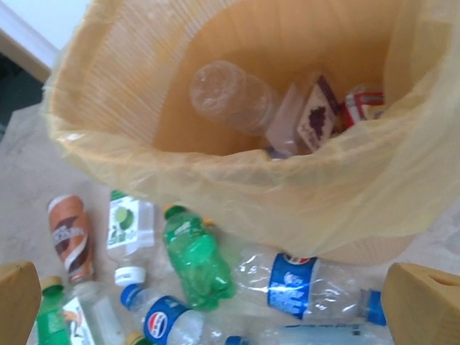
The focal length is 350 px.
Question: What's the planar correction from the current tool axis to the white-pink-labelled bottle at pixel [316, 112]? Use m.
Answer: Aligning the claw with the white-pink-labelled bottle at pixel [316, 112] in the tool frame takes 0.113 m right and 0.056 m down.

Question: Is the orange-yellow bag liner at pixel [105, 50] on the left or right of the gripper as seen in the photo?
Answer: From the hand's current position, the orange-yellow bag liner at pixel [105, 50] is to the left.

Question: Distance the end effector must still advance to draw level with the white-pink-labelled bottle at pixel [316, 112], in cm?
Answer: In the pointing direction, the distance still to close between the jaws and the white-pink-labelled bottle at pixel [316, 112] is 28.8 cm.

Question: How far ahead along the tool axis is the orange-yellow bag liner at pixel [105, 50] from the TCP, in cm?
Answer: The orange-yellow bag liner at pixel [105, 50] lies ahead of the gripper tips, along the gripper axis, by 21.2 cm.

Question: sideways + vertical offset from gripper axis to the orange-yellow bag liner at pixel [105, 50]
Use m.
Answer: The sideways and vertical offset from the gripper's axis to the orange-yellow bag liner at pixel [105, 50] is 0.085 m left and 0.022 m up.

